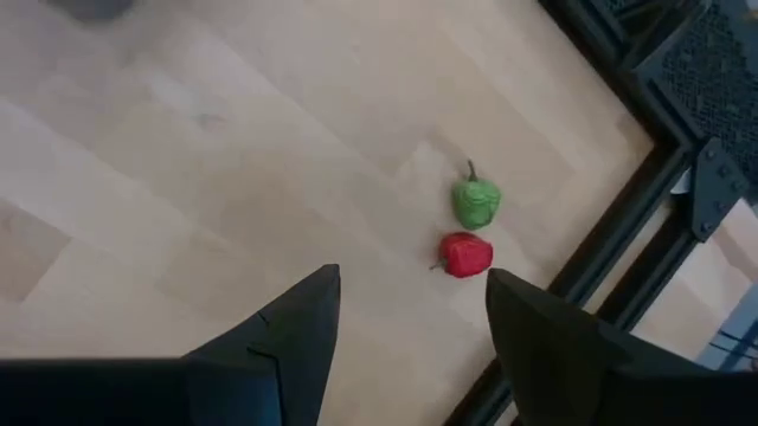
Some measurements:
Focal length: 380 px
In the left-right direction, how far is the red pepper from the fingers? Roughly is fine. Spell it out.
Right by four centimetres
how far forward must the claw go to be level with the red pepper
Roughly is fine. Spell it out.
Thirteen centimetres
